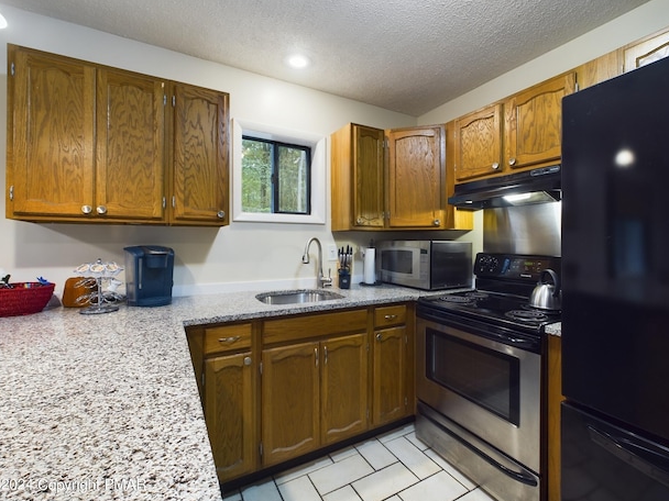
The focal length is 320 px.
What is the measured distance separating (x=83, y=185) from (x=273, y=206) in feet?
3.85

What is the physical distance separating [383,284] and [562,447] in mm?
1560

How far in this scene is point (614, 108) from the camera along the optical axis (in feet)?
3.38

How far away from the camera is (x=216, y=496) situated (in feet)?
1.43

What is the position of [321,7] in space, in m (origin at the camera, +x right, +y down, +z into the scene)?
(-0.06, -1.24, 1.60)

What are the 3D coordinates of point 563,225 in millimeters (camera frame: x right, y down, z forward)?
(858, -94, 1176)

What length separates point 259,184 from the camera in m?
2.42

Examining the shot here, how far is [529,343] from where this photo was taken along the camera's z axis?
4.60 feet

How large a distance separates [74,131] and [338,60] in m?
1.54

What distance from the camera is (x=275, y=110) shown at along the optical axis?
7.65 feet

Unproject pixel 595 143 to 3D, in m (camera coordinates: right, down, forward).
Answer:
(0.90, -0.37, 1.08)

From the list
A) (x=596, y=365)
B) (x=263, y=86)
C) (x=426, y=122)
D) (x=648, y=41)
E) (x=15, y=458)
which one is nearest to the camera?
(x=15, y=458)

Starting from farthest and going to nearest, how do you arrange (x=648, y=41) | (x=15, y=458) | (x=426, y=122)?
(x=426, y=122), (x=648, y=41), (x=15, y=458)

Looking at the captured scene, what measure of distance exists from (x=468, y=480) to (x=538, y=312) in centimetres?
96

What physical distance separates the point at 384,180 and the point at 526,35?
121 centimetres

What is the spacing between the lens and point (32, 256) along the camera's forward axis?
5.62 feet

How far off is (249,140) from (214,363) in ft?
5.24

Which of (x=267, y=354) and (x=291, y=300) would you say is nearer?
(x=267, y=354)

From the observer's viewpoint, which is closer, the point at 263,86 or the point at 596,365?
the point at 596,365

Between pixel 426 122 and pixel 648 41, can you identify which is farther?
pixel 426 122

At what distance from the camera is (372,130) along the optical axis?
2404mm

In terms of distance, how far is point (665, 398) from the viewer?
914 mm

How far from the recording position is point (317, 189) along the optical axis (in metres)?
2.52
